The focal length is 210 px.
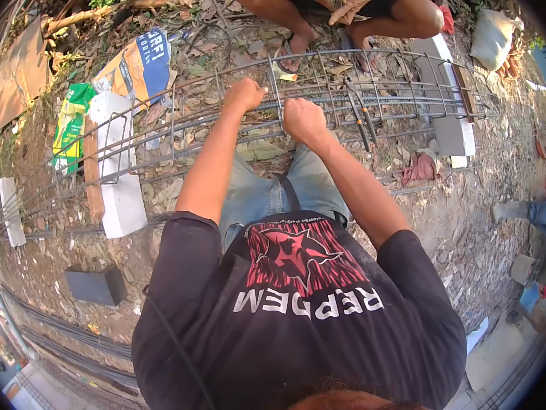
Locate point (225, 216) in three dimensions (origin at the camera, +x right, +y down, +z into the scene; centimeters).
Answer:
(-12.9, 3.3, 56.4)

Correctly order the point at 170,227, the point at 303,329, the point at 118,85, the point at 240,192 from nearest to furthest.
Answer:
1. the point at 303,329
2. the point at 170,227
3. the point at 240,192
4. the point at 118,85

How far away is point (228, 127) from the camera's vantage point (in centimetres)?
38.0

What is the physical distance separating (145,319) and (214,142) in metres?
0.311

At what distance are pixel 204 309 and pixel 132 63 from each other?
1004mm

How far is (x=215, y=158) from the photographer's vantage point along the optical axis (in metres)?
0.357

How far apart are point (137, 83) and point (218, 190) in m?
0.790

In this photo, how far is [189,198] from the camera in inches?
12.79

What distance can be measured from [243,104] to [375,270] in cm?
38.4

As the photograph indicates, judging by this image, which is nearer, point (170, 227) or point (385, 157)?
point (170, 227)

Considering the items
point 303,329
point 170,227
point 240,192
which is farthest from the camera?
point 240,192

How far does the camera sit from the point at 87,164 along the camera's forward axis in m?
0.517

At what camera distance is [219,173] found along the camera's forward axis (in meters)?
0.358

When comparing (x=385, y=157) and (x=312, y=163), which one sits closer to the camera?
(x=312, y=163)

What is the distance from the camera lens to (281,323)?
18.3cm

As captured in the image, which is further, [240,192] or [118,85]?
[118,85]

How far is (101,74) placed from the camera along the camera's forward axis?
1.989 ft

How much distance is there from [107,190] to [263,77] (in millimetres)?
736

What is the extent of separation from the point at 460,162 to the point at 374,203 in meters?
0.971

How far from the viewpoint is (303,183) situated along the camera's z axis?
1.847ft

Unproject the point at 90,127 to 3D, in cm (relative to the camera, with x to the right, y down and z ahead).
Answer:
(-65.5, -27.8, 50.2)

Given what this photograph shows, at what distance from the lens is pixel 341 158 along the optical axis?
37.3 cm

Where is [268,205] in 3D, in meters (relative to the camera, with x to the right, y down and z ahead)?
(-0.013, 0.001, 0.556)
